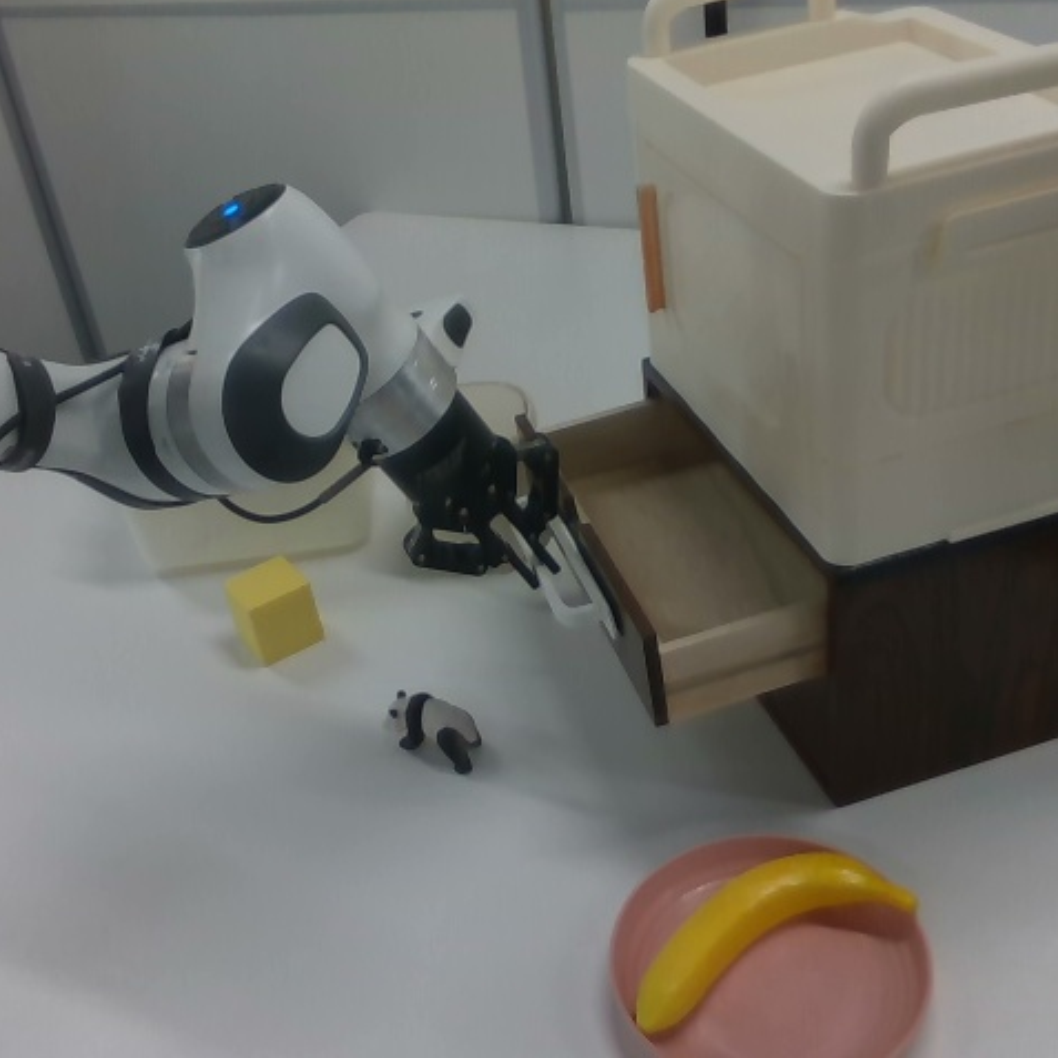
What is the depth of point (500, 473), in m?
0.932
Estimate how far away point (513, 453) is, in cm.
92.9
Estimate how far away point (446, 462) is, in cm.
88.2
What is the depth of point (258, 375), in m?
0.737
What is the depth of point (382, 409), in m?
0.839
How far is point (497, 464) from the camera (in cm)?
92.8
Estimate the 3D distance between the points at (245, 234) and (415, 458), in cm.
18.8
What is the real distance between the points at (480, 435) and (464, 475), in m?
0.029
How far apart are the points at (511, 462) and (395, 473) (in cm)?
8.7
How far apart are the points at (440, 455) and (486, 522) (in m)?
0.087
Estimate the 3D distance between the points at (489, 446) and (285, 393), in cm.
19.7
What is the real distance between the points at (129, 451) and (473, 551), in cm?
27.7
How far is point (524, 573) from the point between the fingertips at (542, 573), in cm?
2.4
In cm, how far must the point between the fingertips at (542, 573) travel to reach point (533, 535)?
4.6
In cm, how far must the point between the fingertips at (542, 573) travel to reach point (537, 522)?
5.1
